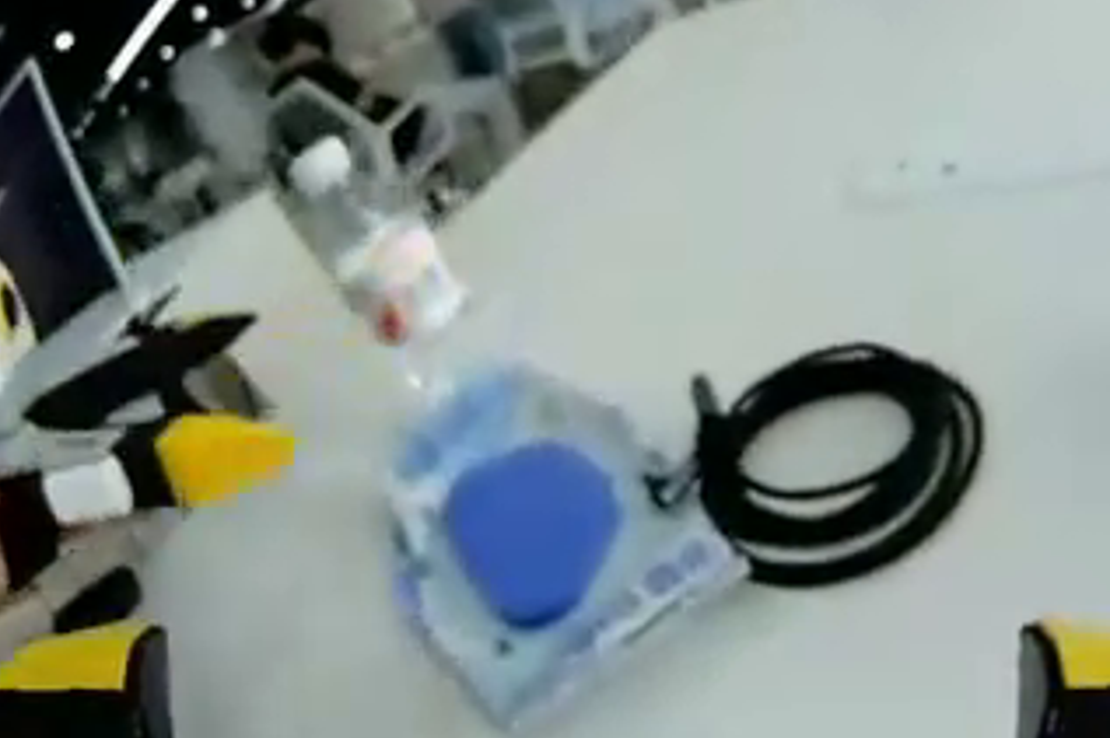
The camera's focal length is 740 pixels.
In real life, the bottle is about 127 millimetres long.
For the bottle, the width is 59 millimetres.
